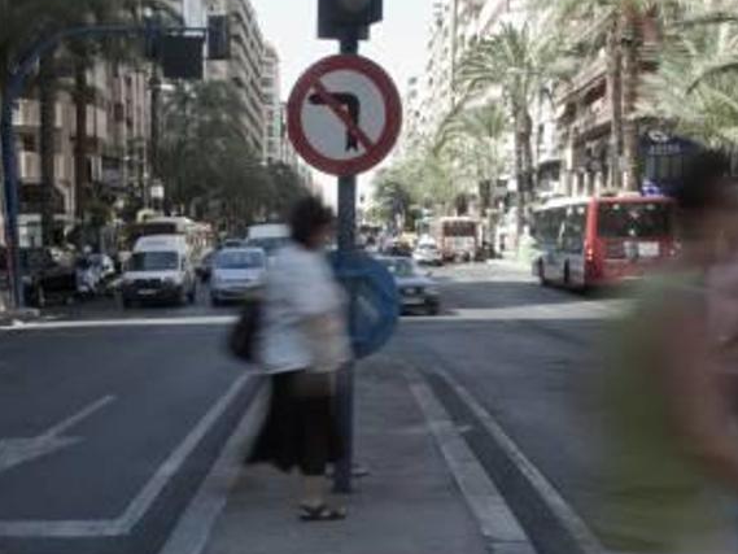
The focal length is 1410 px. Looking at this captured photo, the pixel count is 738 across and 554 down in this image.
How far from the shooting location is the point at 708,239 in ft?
11.9

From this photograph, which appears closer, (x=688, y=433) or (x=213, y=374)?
(x=688, y=433)

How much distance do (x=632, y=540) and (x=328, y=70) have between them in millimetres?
5131

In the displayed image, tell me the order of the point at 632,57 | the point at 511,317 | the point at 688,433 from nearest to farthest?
the point at 688,433 → the point at 511,317 → the point at 632,57

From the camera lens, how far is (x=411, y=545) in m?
6.93

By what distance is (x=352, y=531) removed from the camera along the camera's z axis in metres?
7.29

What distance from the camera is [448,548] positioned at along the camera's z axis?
686 cm

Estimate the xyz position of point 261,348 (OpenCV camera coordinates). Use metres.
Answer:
(-0.57, 0.38, 7.44)

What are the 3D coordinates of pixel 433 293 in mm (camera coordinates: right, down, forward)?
(1393, 363, 30267)

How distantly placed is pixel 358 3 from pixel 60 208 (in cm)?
6473

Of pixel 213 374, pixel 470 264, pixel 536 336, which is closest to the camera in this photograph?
pixel 213 374

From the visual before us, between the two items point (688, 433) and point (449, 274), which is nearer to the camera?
point (688, 433)

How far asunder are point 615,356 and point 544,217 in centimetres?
4687

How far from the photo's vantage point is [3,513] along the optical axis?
8.15 m

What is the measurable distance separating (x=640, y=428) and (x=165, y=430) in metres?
8.99

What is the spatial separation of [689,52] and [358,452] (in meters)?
30.2

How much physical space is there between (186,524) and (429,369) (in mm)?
10382

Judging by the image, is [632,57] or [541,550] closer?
[541,550]

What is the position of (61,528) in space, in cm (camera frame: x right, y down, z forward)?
(-169, 138, 770)

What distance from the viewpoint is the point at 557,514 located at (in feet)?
26.2

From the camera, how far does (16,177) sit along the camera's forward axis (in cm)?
3683

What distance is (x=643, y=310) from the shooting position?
3.39 m

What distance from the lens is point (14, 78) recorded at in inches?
1291
